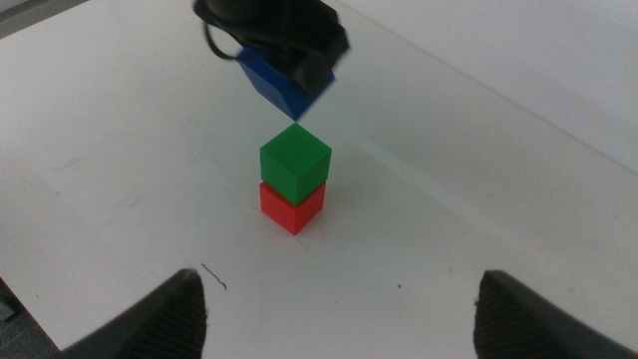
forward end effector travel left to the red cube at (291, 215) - 32.4 centimeters
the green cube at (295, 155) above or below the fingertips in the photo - above
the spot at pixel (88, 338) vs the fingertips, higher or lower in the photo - lower
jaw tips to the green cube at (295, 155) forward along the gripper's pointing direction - 30.6 centimeters
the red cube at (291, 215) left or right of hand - left
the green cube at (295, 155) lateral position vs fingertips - left 3.0 centimeters
